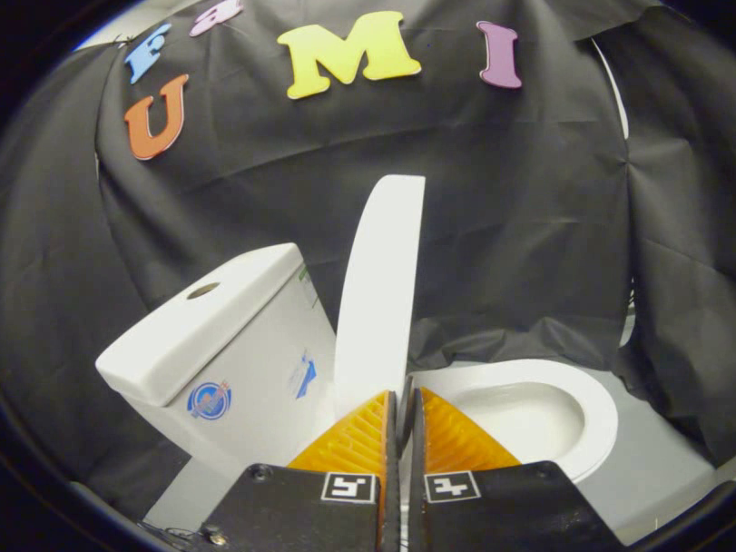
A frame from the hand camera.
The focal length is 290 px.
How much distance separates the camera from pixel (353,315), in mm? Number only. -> 139
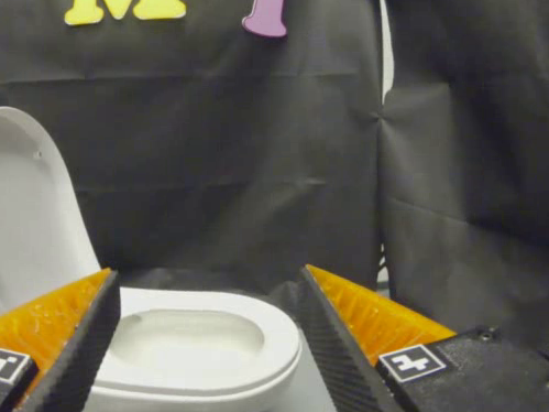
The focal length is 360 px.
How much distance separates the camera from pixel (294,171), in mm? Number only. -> 1175
